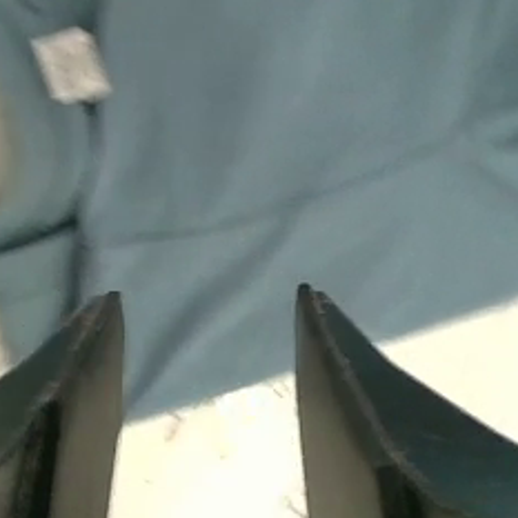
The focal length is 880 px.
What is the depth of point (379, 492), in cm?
7.7
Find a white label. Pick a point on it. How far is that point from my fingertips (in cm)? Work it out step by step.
Where the fingertips would meet: pixel (204, 315), depth ~ 14.9 cm
White label: pixel (72, 63), depth ~ 33.2 cm
Ahead = object depth - fingertip depth = 33.2 - 14.9 = 18.3 cm
Right of the fingertips ~ -5.3 cm
Down from the fingertips ~ -7.3 cm
Total distance = sqrt(ahead**2 + right**2 + down**2) = sqrt(18.3**2 + (-5.3)**2 + (-7.3)**2) = 20.4 cm
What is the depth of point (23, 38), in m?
0.343
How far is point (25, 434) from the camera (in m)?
0.086
